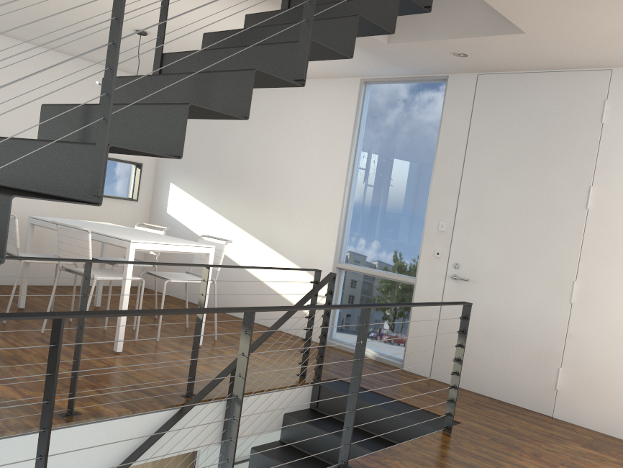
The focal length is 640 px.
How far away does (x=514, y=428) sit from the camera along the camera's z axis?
145 inches

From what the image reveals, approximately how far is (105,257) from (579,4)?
393 centimetres

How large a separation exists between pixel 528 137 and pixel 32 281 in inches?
180

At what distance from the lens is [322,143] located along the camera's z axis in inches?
213

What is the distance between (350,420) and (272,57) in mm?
1509

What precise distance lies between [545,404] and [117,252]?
14.7 ft

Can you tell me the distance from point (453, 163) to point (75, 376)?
2965 millimetres

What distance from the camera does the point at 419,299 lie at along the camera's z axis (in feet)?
15.5

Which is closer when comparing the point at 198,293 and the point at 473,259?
the point at 473,259

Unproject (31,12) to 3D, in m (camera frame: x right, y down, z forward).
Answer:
(-2.02, -1.60, 4.62)

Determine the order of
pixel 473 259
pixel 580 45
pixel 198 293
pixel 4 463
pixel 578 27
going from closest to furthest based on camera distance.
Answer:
pixel 4 463 → pixel 578 27 → pixel 580 45 → pixel 473 259 → pixel 198 293

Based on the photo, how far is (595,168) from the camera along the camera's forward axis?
3.99 m

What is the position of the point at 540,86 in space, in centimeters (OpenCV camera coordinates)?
(150, -97, 424)

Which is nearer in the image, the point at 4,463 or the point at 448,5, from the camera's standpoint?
the point at 4,463

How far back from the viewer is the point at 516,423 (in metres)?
3.79

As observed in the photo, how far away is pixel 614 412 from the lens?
3.80 meters

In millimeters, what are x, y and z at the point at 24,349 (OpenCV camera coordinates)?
(-1727, 695, 3795)

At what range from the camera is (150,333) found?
4.71 meters

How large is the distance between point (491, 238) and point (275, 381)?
1.76 meters

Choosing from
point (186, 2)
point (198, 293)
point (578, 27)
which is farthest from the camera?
point (198, 293)

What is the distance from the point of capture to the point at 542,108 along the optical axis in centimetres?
422

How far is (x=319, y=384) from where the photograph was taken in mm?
3993

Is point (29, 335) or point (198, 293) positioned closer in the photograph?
point (29, 335)
